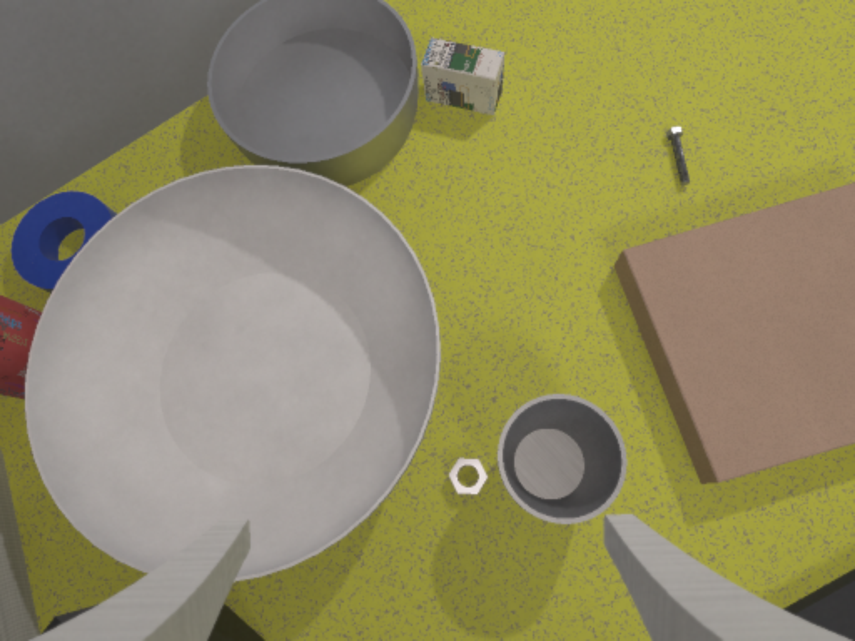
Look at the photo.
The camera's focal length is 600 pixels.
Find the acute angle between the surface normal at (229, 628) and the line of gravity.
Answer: 90°
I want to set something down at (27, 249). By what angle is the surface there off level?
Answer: 0°
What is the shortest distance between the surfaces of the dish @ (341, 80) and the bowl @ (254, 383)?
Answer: 1.6cm
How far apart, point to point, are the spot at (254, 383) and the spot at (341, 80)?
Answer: 22.3cm
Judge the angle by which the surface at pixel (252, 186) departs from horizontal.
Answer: 73°
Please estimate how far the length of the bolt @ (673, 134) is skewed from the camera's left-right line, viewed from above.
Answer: 86°
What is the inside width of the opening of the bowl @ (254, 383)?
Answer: 22.4cm
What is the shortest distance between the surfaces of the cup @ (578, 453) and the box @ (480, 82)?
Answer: 20.9cm
